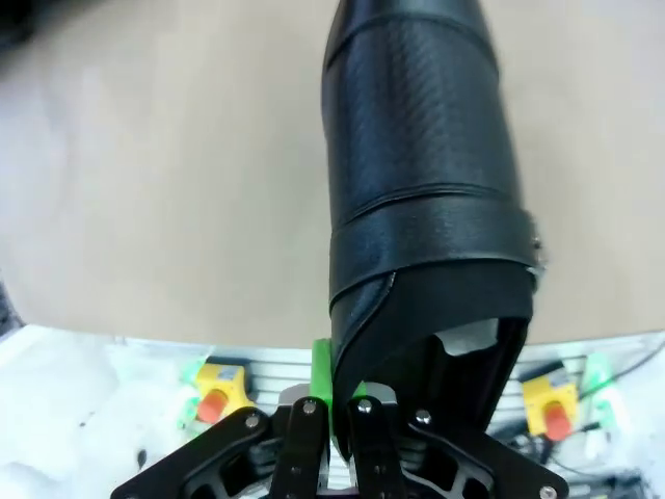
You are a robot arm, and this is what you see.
Prompt: the spot at 243,429 vs the spot at 589,17, which is further away
Response: spot at 589,17

Prompt: Which of these two is further from the camera: the spot at 373,187, the spot at 505,420?
Response: spot at 505,420

Prompt: How far away does the spot at 274,215 sit from the point where this was shot (inches)? Digits only.
Response: 12.8

Prompt: In the actual world, the spot at 274,215 is how far from the spot at 243,429 (inches)? Digits only.
Response: 9.8

Prompt: If you measured straight from the spot at 373,187 to the spot at 652,228 with a ruler, what would you get (inches)? Digits only.
Response: 12.5

Prompt: how far away is the spot at 357,148 from the camera in this shot
Use inches. Digits only.
Response: 4.2

Prompt: what depth is the spot at 652,228 at
Use inches. Digits only.
Response: 10.1

